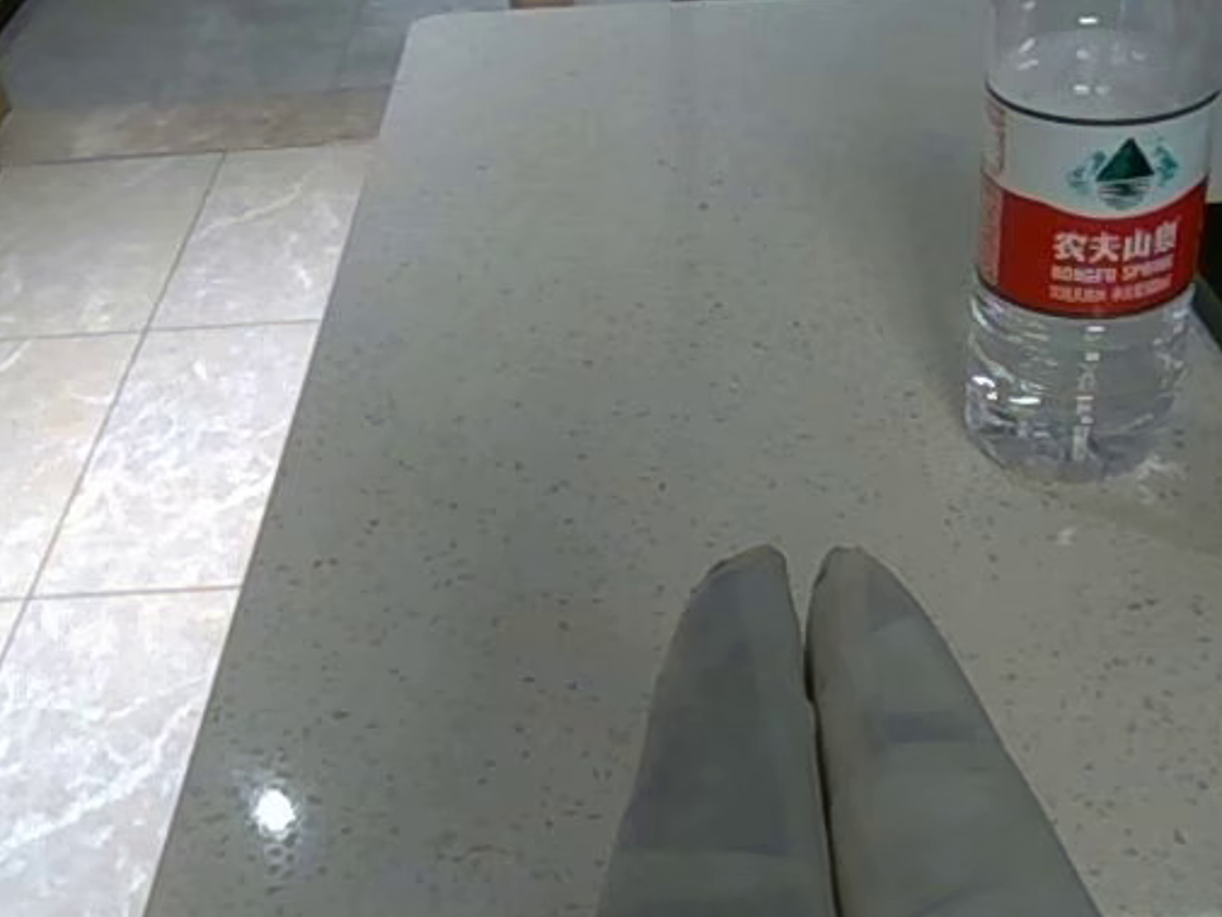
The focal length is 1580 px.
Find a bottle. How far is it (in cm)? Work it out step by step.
Position in the image: (1107, 37)
Edge pixels: (987, 129), (1209, 143)
Apparent size = √((1209 - 987)² + (143 - 129)²) = 222 px
Actual size ≈ 6.2 cm
Depth = focal length · actual size / apparent size = 1580 · 6.2 / 222 = 44.1 cm
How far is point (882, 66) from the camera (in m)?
0.78
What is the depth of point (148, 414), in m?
2.21
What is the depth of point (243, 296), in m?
2.45
